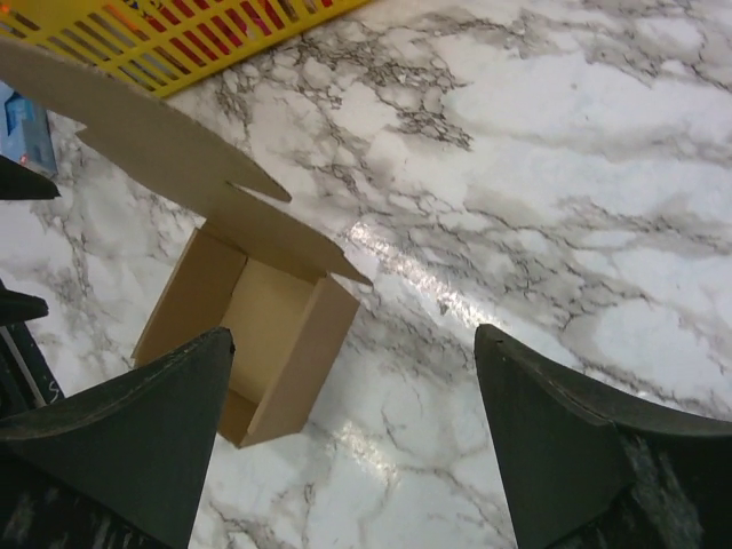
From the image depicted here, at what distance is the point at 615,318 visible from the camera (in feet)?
0.86

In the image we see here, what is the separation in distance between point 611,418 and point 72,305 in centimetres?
48.0

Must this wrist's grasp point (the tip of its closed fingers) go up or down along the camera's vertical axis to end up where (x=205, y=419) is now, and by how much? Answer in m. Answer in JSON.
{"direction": "down", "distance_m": 0.019}

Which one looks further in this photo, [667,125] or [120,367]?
[120,367]

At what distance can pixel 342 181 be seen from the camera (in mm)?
356

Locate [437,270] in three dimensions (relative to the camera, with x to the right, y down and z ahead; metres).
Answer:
(0.047, -0.004, 0.308)

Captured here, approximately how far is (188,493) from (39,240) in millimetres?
484

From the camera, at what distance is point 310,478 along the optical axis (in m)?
0.30

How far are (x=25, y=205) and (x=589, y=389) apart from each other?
0.60m

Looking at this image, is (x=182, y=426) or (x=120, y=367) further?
(x=120, y=367)

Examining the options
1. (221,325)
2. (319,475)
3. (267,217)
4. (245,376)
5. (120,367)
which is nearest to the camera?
(267,217)

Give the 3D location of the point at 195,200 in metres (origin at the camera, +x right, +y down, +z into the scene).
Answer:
(-0.099, -0.043, 0.254)

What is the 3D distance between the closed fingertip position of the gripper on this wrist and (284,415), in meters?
0.15

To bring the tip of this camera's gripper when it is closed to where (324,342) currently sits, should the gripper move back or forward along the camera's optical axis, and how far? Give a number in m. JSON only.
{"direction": "forward", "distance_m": 0.144}

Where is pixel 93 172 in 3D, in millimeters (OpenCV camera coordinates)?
(-293, -111, 472)

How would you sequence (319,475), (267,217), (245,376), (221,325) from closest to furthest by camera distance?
(267,217)
(319,475)
(245,376)
(221,325)

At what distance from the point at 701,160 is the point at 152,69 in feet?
1.46

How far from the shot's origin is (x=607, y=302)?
0.27 m

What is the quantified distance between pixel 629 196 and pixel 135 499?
0.30 metres

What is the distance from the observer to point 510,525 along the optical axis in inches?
9.91

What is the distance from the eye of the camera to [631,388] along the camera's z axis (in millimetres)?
249

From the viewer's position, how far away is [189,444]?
4.41 inches

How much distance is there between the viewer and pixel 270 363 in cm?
33.3

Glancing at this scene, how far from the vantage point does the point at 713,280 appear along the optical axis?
0.25 m

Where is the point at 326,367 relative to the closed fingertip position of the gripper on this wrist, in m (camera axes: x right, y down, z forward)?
(-0.023, 0.043, 0.160)

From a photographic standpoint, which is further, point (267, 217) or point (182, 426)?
point (267, 217)

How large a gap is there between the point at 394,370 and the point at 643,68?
0.859 ft
